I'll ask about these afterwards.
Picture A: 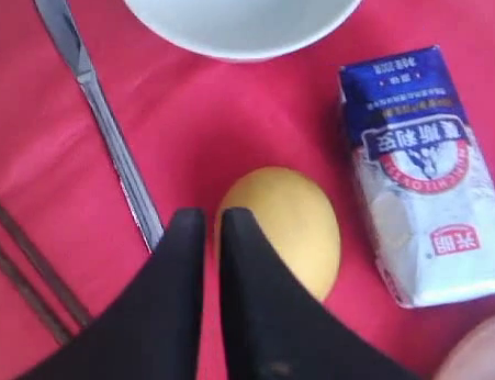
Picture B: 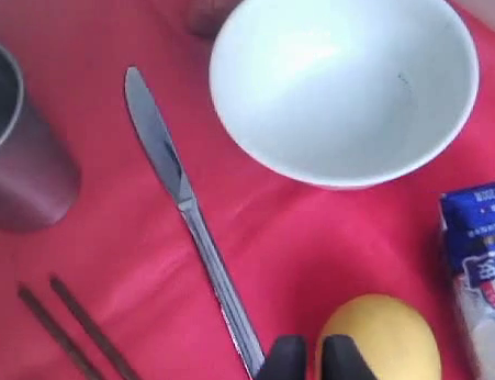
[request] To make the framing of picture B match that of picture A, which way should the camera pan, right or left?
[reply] right
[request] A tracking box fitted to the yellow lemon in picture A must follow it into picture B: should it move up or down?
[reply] down
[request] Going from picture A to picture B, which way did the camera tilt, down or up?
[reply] up
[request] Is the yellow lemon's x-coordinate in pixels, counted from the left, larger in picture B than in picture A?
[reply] yes
